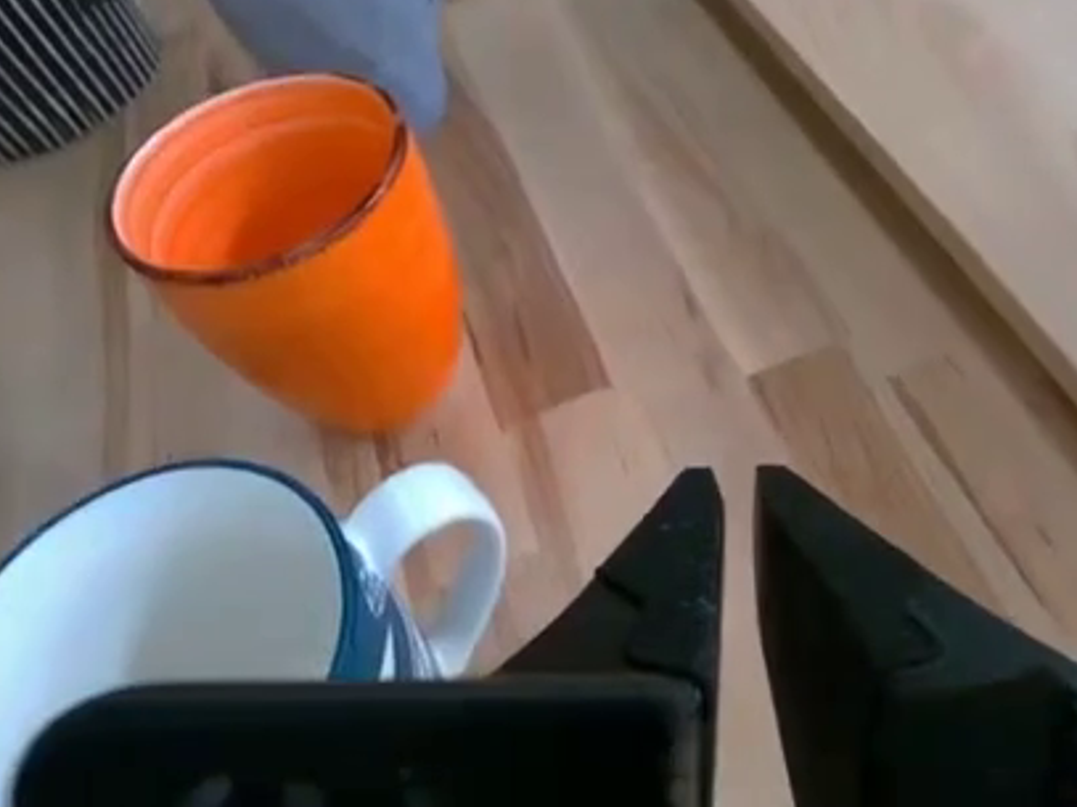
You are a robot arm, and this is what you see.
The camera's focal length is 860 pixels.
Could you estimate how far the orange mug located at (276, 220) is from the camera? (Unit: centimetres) 29.0 centimetres
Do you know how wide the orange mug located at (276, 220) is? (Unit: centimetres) 8.2 centimetres
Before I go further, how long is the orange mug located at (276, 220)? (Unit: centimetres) 11.8 centimetres
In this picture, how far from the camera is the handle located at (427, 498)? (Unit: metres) 0.186 metres
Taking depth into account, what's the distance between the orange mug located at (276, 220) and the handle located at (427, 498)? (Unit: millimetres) 152 millimetres
